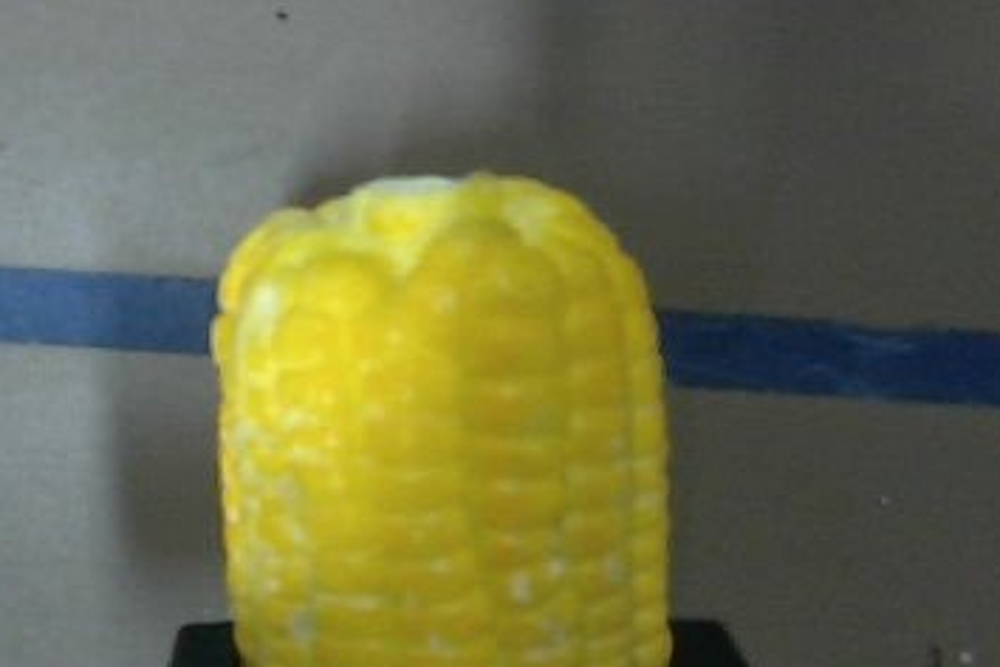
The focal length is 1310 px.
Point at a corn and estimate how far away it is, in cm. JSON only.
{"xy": [436, 349], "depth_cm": 12.7}
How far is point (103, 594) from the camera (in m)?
0.181
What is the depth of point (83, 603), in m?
0.181
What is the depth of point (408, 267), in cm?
13.0
